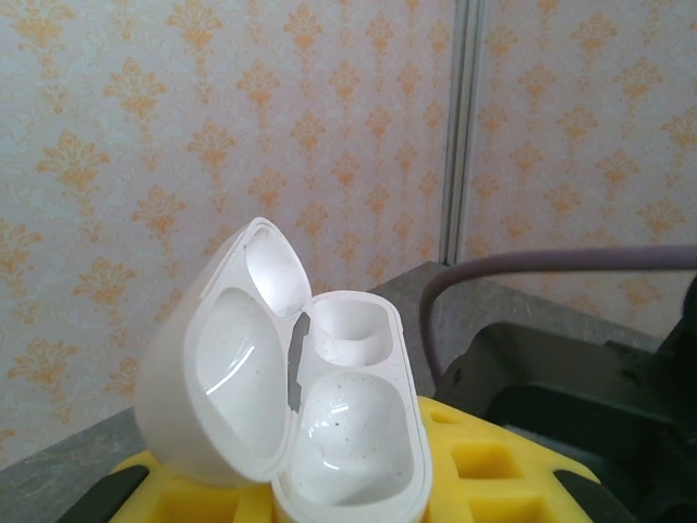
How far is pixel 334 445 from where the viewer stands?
65 mm

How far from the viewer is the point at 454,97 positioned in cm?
77.0

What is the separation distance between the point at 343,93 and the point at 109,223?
35.3cm

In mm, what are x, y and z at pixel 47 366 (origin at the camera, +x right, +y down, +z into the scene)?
(-300, 106, 430)

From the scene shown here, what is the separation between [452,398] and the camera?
0.162 m

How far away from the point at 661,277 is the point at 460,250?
1.123ft

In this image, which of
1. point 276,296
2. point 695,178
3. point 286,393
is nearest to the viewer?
point 286,393

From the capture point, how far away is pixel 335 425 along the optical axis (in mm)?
67

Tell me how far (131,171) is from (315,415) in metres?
0.441

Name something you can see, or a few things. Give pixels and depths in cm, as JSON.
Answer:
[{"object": "white charging case", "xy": [347, 427], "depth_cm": 6.7}]

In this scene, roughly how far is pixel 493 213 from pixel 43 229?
705 millimetres

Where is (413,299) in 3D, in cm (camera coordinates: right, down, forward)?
(12.0, 6.2, 73.3)

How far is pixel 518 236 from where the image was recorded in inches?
31.05

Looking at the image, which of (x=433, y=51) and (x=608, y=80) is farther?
(x=433, y=51)

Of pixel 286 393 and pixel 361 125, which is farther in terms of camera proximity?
pixel 361 125

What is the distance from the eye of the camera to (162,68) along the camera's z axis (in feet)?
1.412

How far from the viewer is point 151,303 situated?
490 mm

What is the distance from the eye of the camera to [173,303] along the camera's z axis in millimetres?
509
